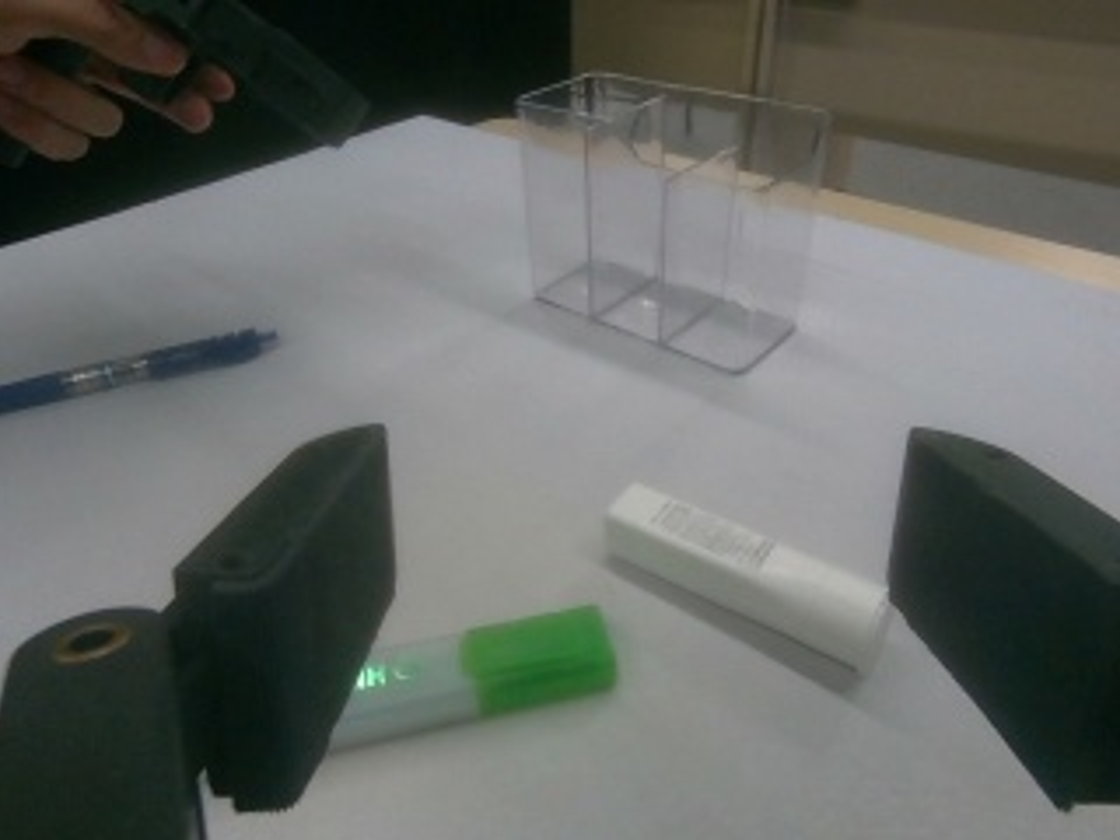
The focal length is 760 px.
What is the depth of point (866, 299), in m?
0.393
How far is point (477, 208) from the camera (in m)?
0.505
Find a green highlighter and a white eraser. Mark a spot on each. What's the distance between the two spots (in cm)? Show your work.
Green highlighter: at (498, 670), depth ≈ 20.7 cm
White eraser: at (792, 593), depth ≈ 21.5 cm
Offset in the image plane ≈ 8.4 cm
Depth offset = 21.5 - 20.7 = 0.8 cm
Straight-line distance = sqrt(offset in the image plane^2 + depth offset^2) = sqrt(8.4^2 + 0.8^2) = 8.4 cm
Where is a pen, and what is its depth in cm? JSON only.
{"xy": [232, 348], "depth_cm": 36.0}
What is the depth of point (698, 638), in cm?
23.0
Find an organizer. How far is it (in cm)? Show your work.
Location: (684, 288)
Edge pixels: (528, 199), (808, 244)
Size in pixels = sqrt((808 - 528)^2 + (244 - 199)^2) = 284 px
True size ≈ 13.2 cm
Distance = focal length * true size / size in pixels = 760 * 13.2 / 284 = 35.3 cm
